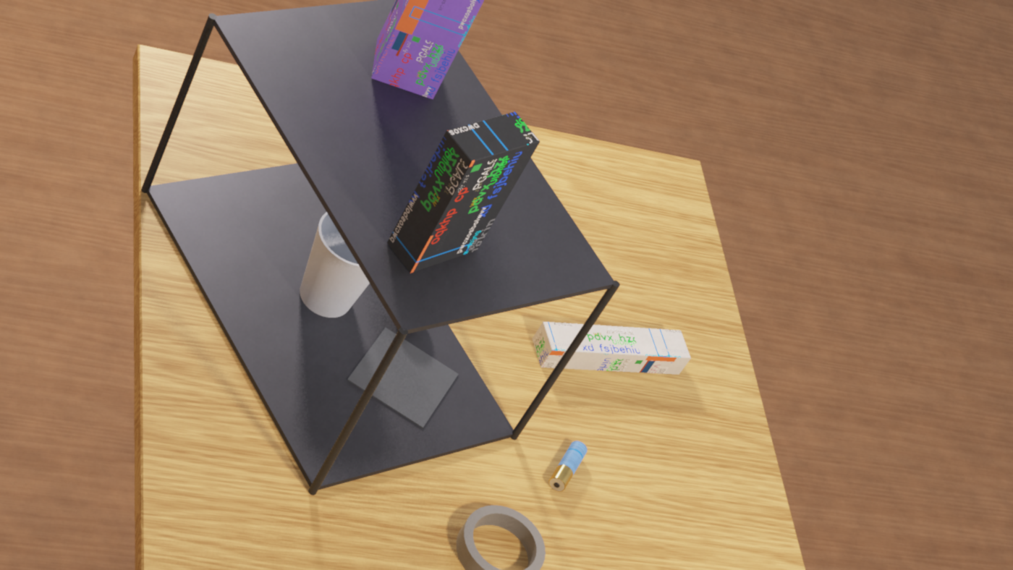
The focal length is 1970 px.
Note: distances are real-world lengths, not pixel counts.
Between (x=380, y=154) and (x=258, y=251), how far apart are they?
0.975 feet

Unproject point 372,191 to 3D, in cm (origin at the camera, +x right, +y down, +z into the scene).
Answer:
(-14.1, -9.8, 206.6)

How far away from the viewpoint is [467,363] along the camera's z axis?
235.3cm

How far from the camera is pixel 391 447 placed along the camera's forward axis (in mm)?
2223

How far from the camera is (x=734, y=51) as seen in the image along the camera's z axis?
441.1 centimetres

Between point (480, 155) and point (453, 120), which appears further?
point (453, 120)

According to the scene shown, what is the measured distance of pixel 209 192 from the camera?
2368 millimetres

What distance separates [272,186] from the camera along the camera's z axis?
7.926 feet

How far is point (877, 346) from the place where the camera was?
394.3 centimetres

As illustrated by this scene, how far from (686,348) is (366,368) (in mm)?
436

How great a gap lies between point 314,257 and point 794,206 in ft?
6.73

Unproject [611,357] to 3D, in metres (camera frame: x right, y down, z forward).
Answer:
(0.130, 0.090, 2.427)

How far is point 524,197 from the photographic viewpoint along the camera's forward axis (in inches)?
84.82

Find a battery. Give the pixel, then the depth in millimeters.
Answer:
(567, 466), 2291 millimeters

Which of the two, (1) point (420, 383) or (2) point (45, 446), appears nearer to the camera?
(1) point (420, 383)

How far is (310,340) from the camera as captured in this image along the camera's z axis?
2.28m

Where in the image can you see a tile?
(405, 379)

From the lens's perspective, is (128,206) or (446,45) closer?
(446,45)

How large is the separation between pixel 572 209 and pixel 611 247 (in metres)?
0.07
